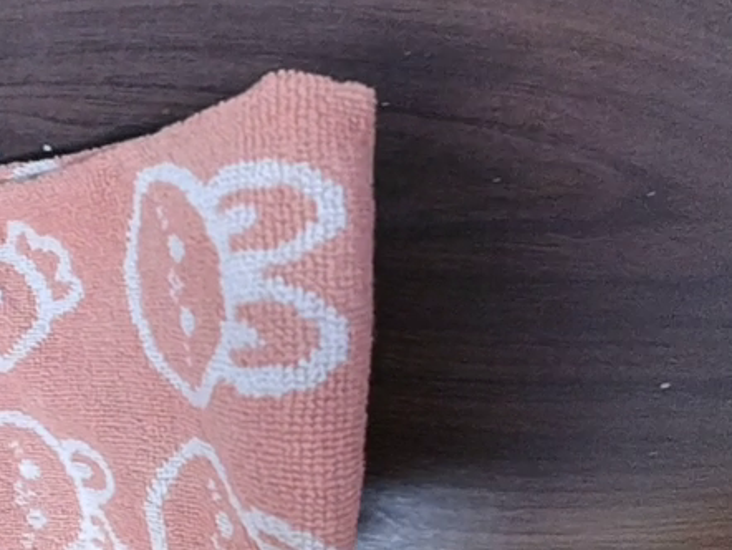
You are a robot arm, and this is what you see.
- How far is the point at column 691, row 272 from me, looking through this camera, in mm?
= 148
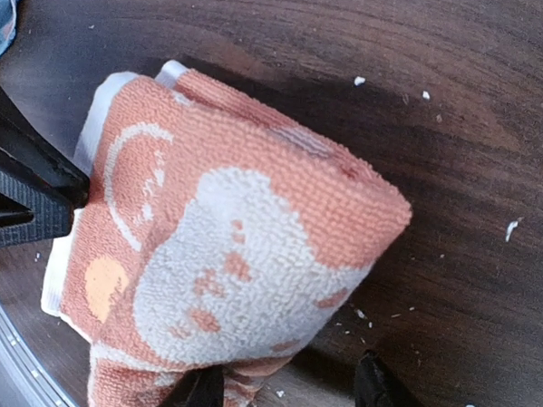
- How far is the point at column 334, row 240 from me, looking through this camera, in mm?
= 59
